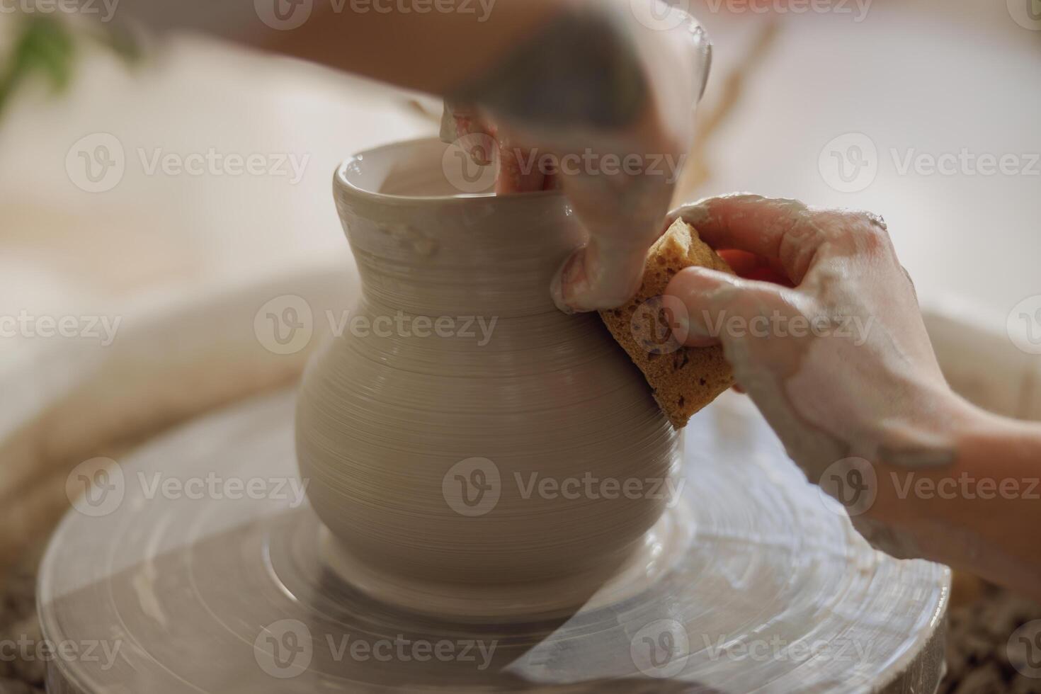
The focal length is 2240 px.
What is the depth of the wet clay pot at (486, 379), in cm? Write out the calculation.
Opposite edges: (439, 138), (442, 614)
Real size ≈ 14.2 cm
Size in the image = √((442 - 439)² + (614 - 138)²) = 476 px
Depth = focal length × real size / size in the image = 2240 × 14.2 / 476 = 66.8 cm
